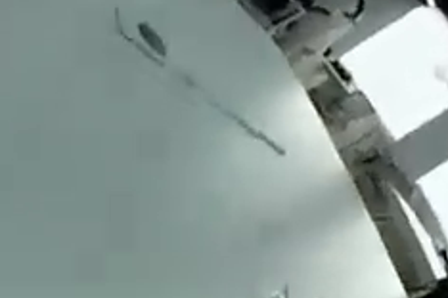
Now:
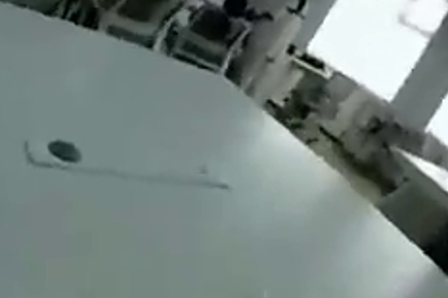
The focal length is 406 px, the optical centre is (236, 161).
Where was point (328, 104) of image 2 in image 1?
[340, 116]
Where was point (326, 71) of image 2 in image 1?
[350, 86]
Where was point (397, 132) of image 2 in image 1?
[392, 171]
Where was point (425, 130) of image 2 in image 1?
[416, 182]
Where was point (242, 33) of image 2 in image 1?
[292, 16]
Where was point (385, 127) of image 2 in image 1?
[380, 161]
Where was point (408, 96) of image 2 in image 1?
[414, 143]
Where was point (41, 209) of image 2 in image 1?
[120, 85]
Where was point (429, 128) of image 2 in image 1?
[420, 182]
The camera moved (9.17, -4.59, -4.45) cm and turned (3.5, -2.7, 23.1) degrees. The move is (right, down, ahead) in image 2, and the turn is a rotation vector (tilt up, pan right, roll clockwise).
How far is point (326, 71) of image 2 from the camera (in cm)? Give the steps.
Match in image 1: (350, 86)
Lens distortion: too large to triangulate
Estimated depth: about 487.2 cm
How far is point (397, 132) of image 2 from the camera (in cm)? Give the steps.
Match in image 1: (392, 171)
Lens distortion: too large to triangulate
Estimated depth: about 463.5 cm
